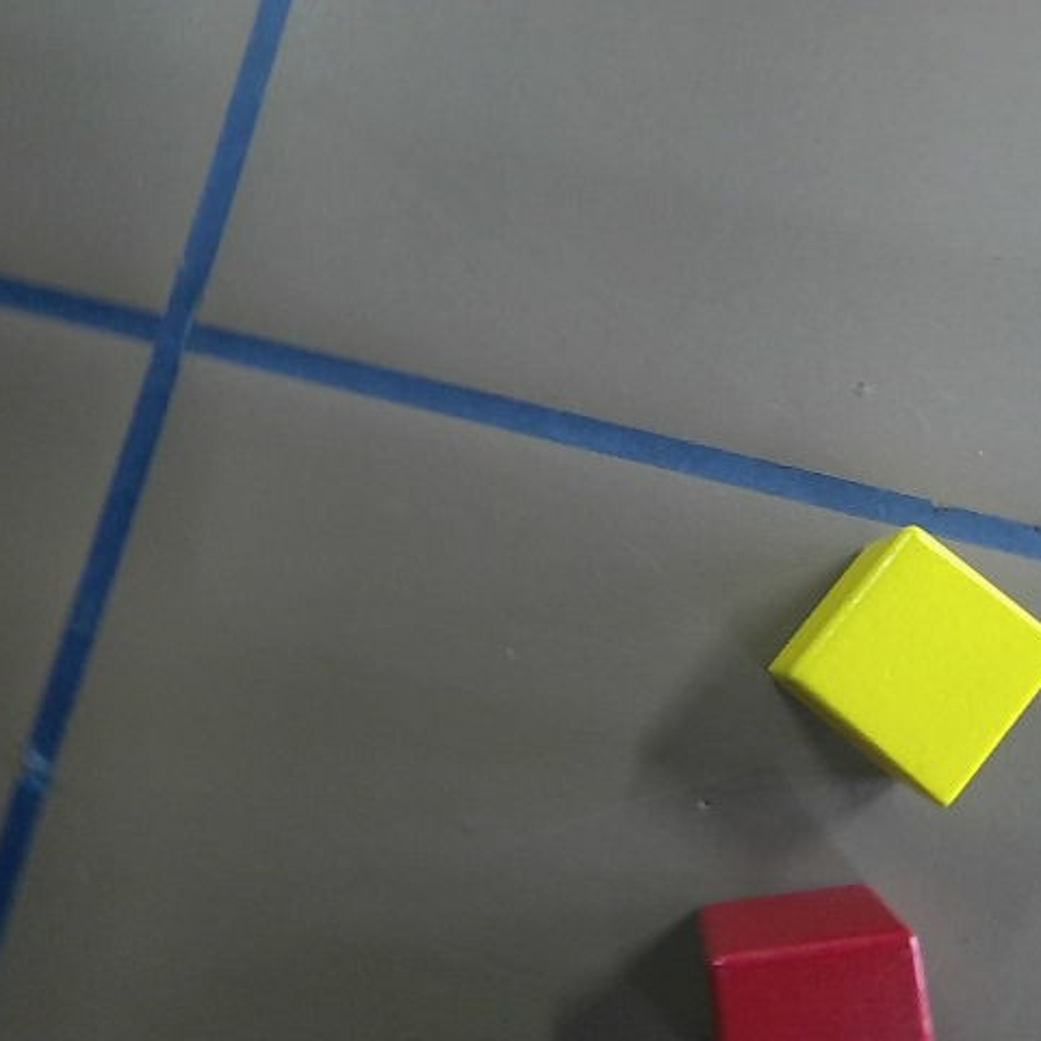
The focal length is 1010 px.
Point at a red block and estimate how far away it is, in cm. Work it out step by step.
Position in the image: (812, 966)
Endpoints: (713, 986), (919, 959)
Size in pixels = sqrt((919 - 713)^2 + (986 - 959)^2) = 208 px
Actual size: about 4.8 cm
Depth = focal length * actual size / size in pixels = 1010 * 4.8 / 208 = 23.3 cm
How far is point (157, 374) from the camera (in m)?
0.30
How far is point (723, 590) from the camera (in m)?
0.29
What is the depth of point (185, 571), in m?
0.30
